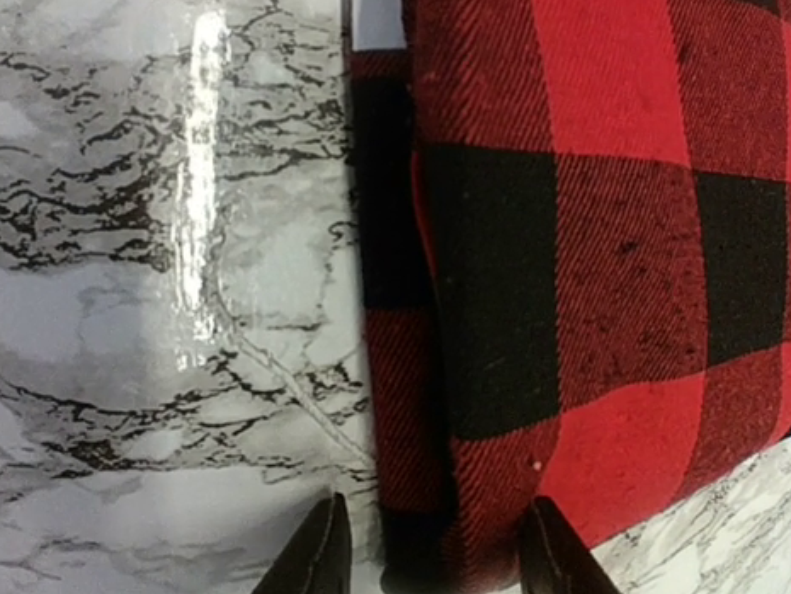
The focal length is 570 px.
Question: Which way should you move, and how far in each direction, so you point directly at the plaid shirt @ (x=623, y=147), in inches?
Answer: right: 1.2in and up: 2.4in

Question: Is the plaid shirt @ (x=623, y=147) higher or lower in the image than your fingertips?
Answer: higher

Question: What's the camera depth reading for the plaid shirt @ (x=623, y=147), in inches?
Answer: 3.6in

